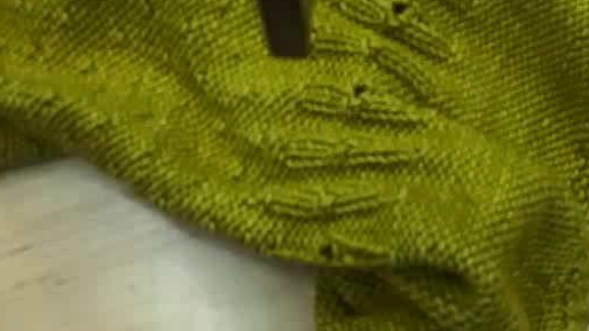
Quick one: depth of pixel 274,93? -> 0.318 m
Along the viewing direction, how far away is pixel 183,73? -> 0.330 m
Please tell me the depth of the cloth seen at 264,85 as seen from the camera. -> 0.319 m
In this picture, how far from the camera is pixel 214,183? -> 0.316 m
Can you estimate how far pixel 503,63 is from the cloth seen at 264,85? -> 0.095 m
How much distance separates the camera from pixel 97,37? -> 0.333 m
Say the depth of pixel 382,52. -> 0.325 m
